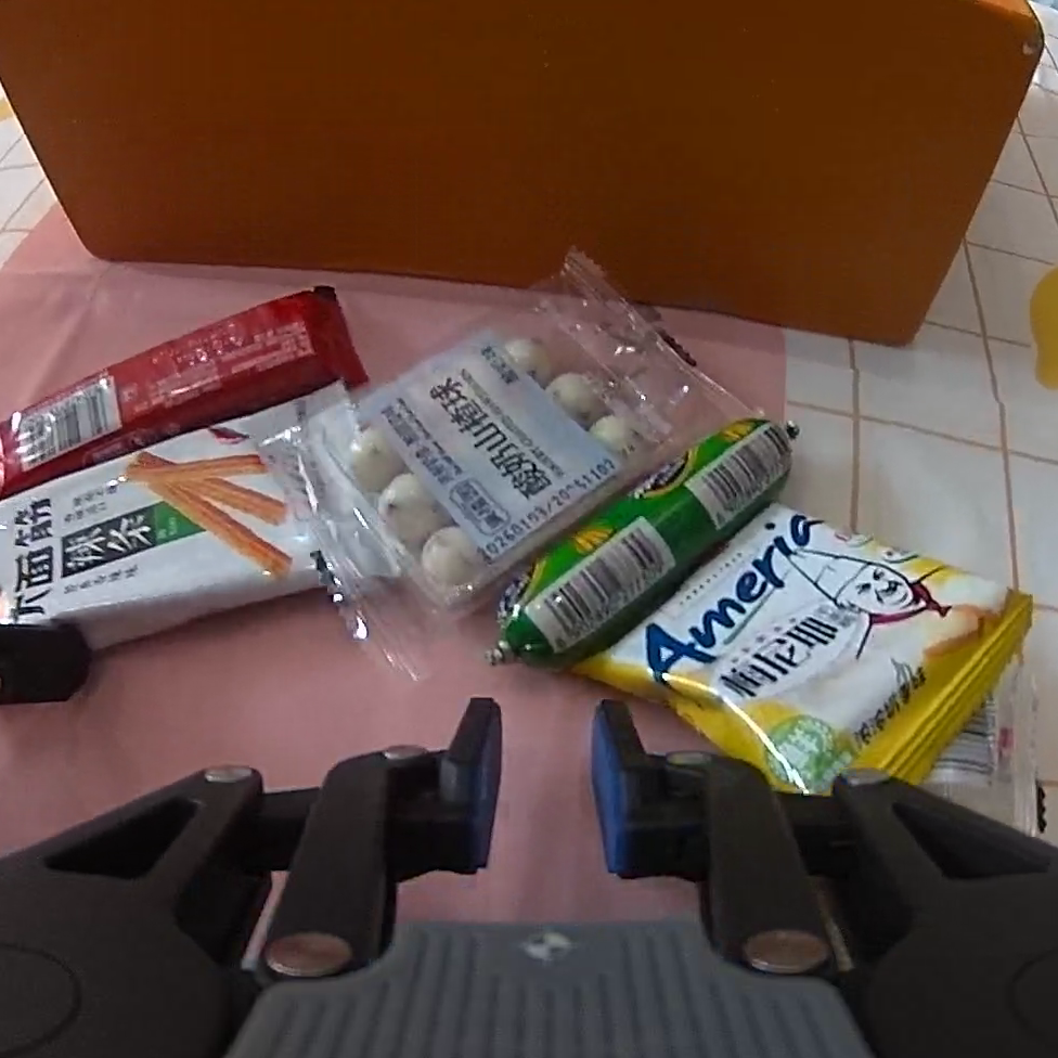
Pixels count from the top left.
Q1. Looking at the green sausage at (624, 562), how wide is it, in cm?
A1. 2.4cm

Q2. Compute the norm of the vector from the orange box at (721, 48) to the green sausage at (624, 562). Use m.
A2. 0.118m

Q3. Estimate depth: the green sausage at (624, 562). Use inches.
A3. 6.8in

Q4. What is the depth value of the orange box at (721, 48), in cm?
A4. 15.6cm

